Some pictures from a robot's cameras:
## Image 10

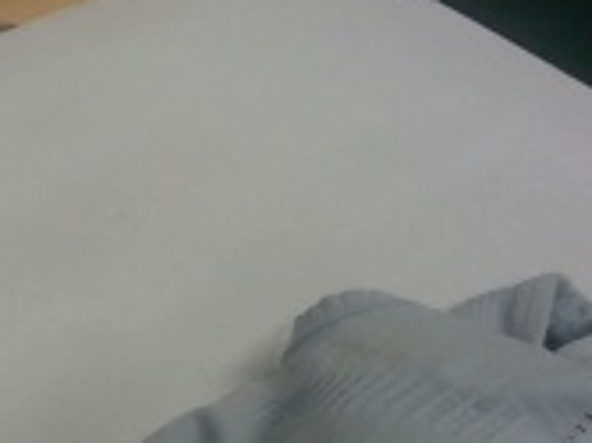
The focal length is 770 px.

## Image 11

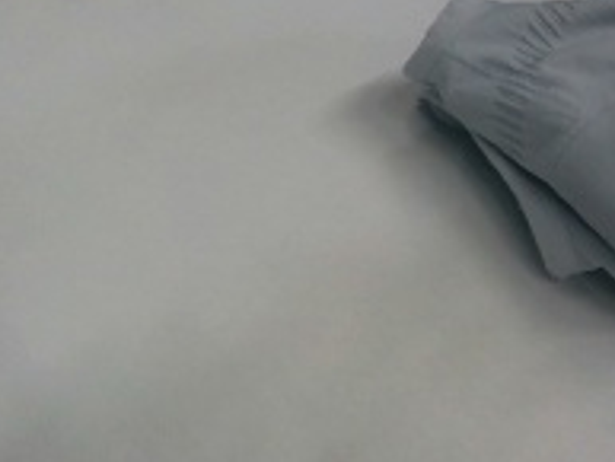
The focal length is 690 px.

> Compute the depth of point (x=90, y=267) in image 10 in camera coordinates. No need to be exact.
I'd say 32 cm.
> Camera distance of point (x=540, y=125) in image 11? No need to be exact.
Roughly 32 cm from the viewpoint.
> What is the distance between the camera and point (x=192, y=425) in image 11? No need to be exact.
25 cm, roughly.
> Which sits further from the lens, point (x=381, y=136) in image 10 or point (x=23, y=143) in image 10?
My answer is point (x=381, y=136) in image 10.
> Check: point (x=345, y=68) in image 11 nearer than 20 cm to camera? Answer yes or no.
no
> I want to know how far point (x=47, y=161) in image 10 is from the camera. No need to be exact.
Estimated at 36 cm.
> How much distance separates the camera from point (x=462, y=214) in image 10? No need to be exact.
The depth is 41 cm.
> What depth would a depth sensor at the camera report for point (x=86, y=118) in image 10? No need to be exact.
It's roughly 39 cm from the lens.
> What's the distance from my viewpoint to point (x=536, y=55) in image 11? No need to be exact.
Depth: 33 cm.
